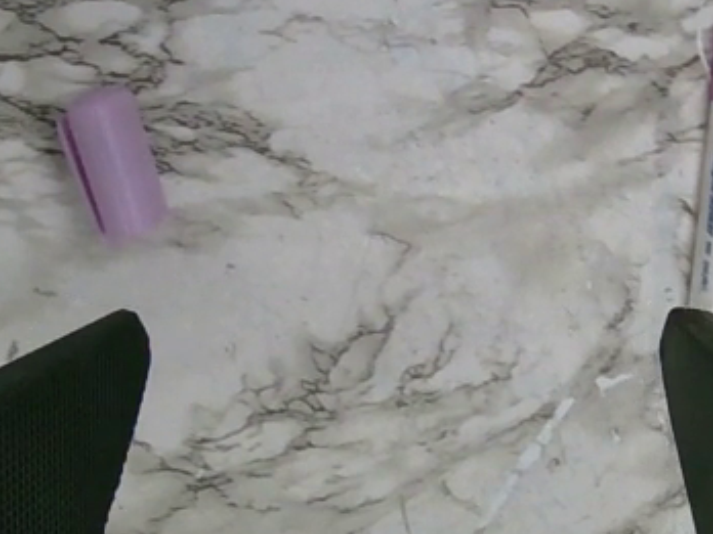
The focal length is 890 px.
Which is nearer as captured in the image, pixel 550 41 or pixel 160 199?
pixel 160 199

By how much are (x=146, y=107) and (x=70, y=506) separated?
0.547 feet

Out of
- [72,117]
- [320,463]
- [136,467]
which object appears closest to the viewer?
[72,117]

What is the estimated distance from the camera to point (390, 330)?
12.41 inches

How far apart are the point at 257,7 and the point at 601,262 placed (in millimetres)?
163

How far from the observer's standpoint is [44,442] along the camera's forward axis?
115 millimetres

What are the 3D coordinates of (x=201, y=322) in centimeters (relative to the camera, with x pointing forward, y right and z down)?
(29.1, -4.8, 1.7)

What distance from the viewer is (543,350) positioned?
1.116 feet

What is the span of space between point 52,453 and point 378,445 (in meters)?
0.218

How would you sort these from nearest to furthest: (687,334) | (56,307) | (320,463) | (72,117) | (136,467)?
(687,334) < (72,117) < (56,307) < (136,467) < (320,463)

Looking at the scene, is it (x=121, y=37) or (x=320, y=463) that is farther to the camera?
(x=320, y=463)

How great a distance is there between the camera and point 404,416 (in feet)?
1.070

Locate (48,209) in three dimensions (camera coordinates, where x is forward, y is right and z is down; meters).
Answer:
(0.266, -0.088, -0.017)

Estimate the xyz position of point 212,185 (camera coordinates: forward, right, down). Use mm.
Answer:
(280, -44, -26)

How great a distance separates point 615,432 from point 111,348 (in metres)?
0.275

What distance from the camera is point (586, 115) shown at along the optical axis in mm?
320

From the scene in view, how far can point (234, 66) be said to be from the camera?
0.896 feet

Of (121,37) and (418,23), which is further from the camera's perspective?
(418,23)

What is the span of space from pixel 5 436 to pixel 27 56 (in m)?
0.176

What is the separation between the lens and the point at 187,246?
0.283m

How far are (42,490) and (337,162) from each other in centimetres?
19.1

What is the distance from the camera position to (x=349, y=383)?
0.315 metres

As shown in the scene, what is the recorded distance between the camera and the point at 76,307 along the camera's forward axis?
0.277 meters
